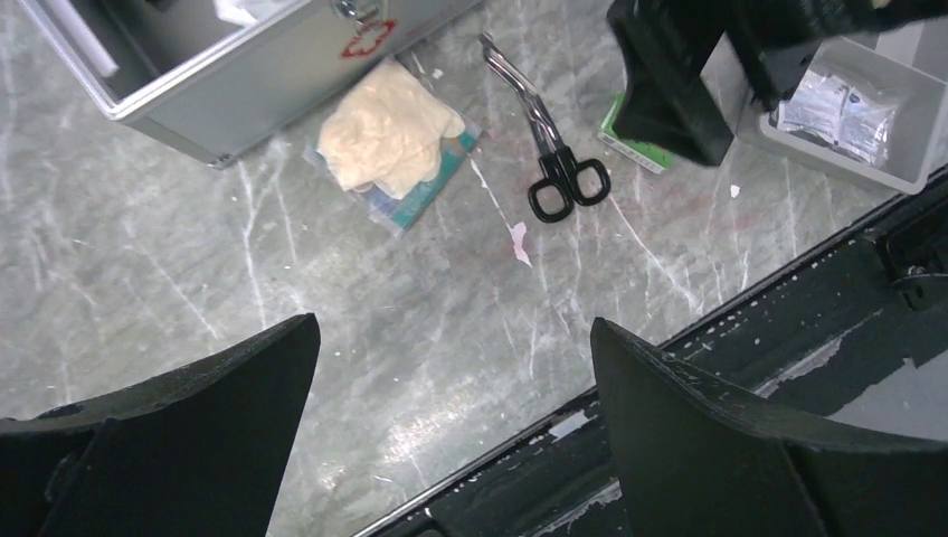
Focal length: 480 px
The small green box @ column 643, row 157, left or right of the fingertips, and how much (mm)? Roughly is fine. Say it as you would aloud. right by one hundred thirty-one millimetres
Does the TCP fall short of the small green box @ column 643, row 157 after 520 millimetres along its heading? no
